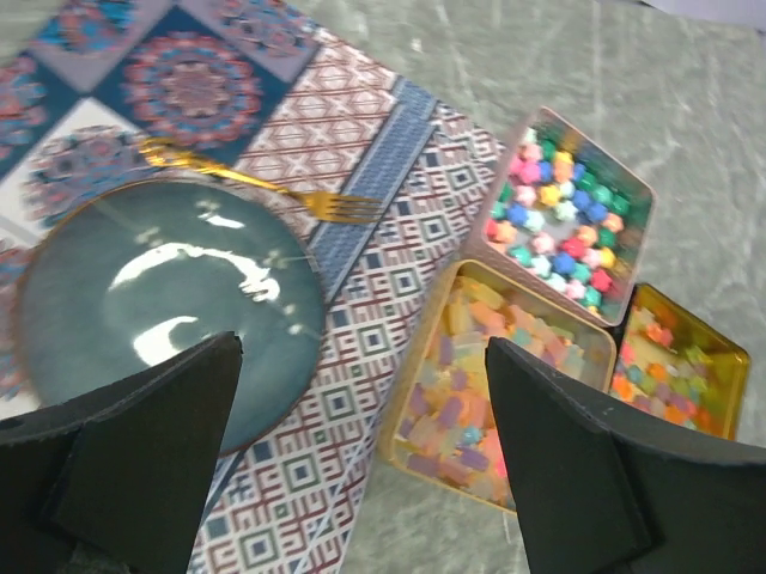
Q: Lateral shift needed to align the end effector with the gold fork at pixel (336, 208)? Measure in centimeters. Leave out the unit. Positive means left.
A: +3.7
Q: how far from the teal plate at pixel (163, 263) are the gripper tips right now
Measure in centimeters. Leave out the unit.
A: 26.5
Q: If we only count the gripper's forward direction, how far is the gold fork at pixel (336, 208) from the fingertips? Measure in centimeters. Leave out the unit.
A: 24.1
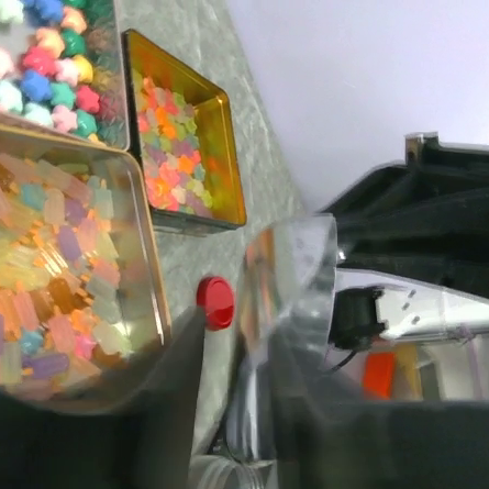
Q: Lateral shift needed to align the end effector with the red disc at pixel (215, 296)? Measure in centimeters. Leave out the unit. Positive means left.
A: +3.9
Q: If we only count the gripper's forward direction, how far is the red disc at pixel (215, 296) from the fingertips? Measure in centimeters. Leave out the unit.
A: 21.0
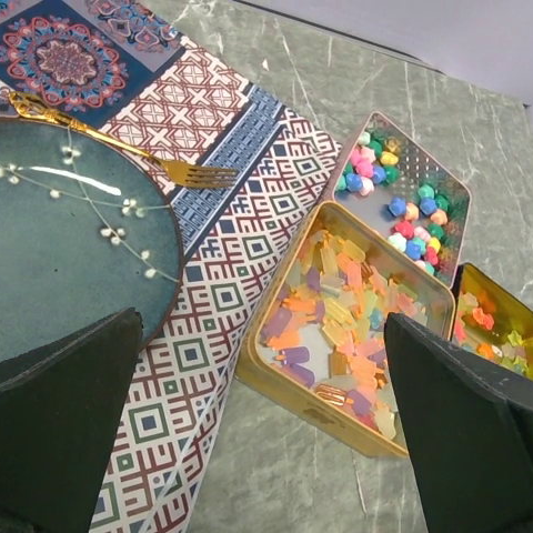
Q: Lateral shift needed to align the end effector with the gold fork at pixel (193, 177)? Measure in centimeters. Leave out the unit. Count left as positive.
A: +8.0
Q: If we only count the gripper's forward direction, how far is the teal plate at pixel (28, 263) from the fingertips? Measure in centimeters. Leave out the unit.
A: 12.0
